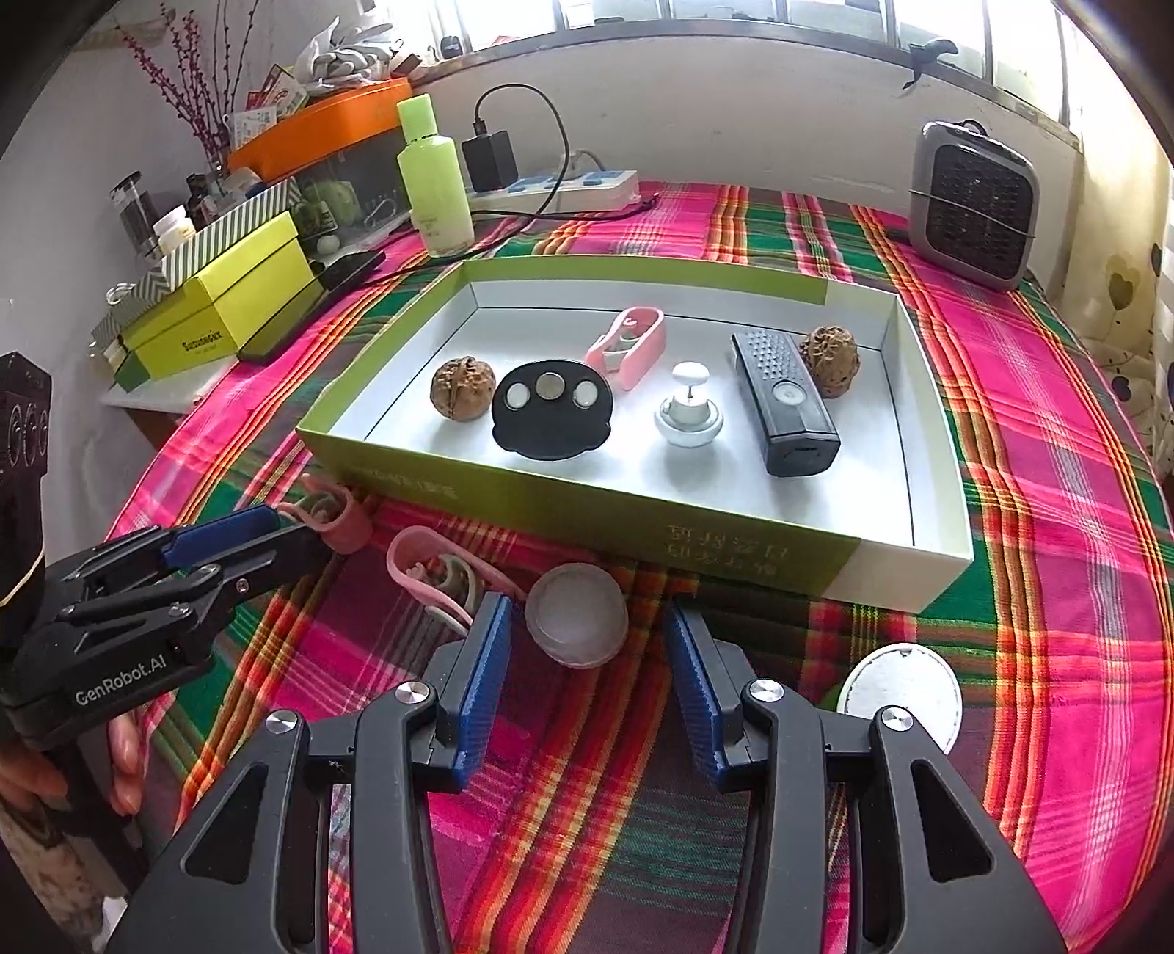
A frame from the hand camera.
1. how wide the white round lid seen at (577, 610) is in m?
About 0.027 metres
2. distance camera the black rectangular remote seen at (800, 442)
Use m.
About 0.136 metres
